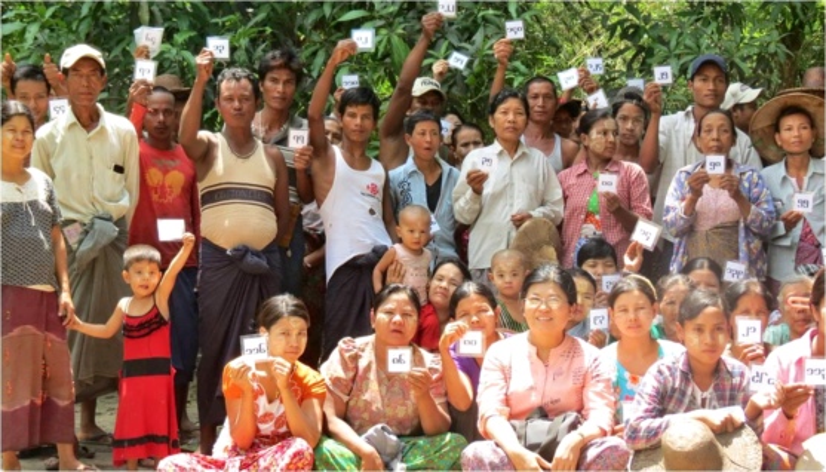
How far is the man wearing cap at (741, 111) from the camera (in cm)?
714.8
